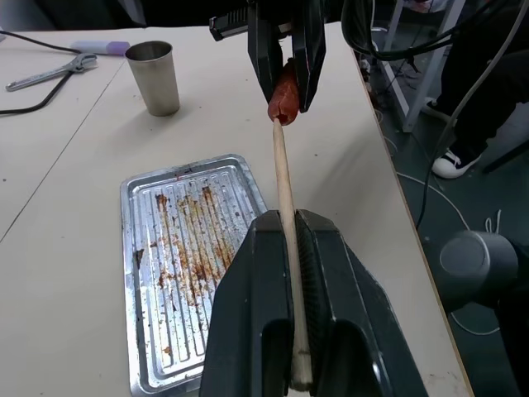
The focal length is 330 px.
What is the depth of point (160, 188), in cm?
35.2
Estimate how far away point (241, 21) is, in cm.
20.8
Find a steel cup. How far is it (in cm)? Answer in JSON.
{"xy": [154, 77], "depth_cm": 40.6}
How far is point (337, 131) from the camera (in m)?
0.415
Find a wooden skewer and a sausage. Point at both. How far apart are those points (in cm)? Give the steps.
Wooden skewer: pixel (286, 189), depth ≈ 10.3 cm
Sausage: pixel (284, 98), depth ≈ 15.3 cm
Offset in the image plane ≈ 4.4 cm
Depth offset = 15.3 - 10.3 = 5.0 cm
Total distance = √(offset in the image plane² + depth offset²) = √(4.4² + 5.0²) = 6.7 cm
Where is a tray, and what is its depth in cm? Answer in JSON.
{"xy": [140, 248], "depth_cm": 29.6}
